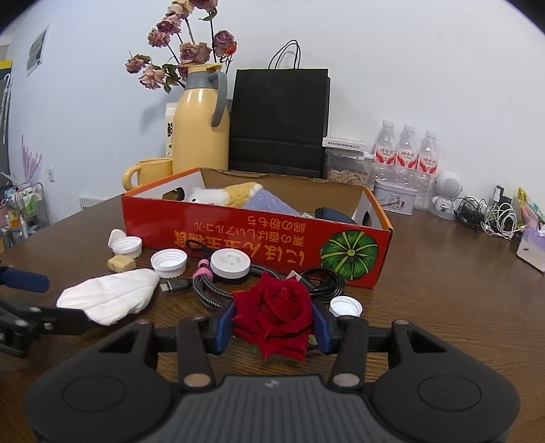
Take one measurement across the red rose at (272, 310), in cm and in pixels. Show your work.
True span ≈ 4.2 cm
Edges: (268, 356), (275, 278)
Apparent span = √((275 - 268)² + (356 - 278)²) = 78 px
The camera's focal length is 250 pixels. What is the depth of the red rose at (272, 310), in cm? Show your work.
Distance from the camera = focal length · true span / apparent span = 250 · 4.2 / 78 = 13.5 cm
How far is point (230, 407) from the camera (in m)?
0.046
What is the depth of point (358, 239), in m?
0.238
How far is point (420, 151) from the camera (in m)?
0.571
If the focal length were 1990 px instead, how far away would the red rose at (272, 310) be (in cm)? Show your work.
Distance from the camera = focal length · true span / apparent span = 1990 · 4.2 / 78 = 107.2 cm
